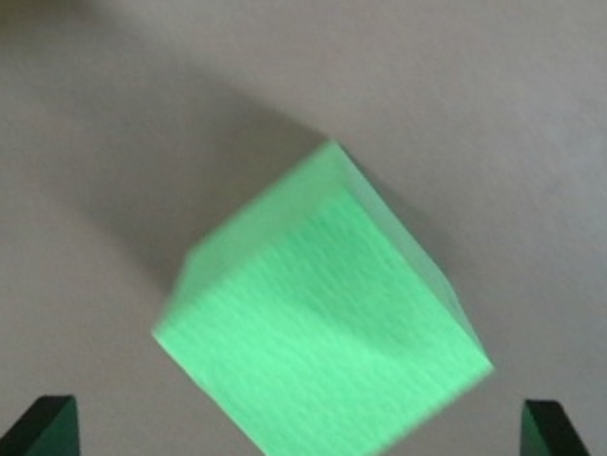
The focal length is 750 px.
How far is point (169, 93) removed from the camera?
0.231 metres

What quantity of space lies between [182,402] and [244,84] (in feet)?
0.361

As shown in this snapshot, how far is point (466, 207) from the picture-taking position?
241 millimetres

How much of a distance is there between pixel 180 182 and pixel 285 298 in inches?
2.87

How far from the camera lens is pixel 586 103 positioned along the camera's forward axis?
231mm

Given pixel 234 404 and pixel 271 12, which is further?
pixel 271 12

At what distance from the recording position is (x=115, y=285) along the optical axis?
0.818 ft

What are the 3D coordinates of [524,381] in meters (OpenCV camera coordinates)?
(0.076, 0.052, 0.259)

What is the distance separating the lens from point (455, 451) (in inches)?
10.51

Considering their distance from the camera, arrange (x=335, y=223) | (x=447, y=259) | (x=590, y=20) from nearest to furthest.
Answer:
1. (x=335, y=223)
2. (x=590, y=20)
3. (x=447, y=259)

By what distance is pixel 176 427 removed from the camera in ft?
0.867

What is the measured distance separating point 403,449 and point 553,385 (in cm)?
5.7

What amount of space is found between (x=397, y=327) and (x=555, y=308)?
0.091 m

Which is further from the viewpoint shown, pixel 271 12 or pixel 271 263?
pixel 271 12

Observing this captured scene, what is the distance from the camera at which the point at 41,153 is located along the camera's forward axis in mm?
237

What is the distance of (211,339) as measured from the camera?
187mm

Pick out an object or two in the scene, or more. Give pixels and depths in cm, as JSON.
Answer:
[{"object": "green cube", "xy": [319, 344], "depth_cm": 18.6}]

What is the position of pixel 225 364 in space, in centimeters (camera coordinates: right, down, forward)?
(-1.9, 3.3, 18.8)
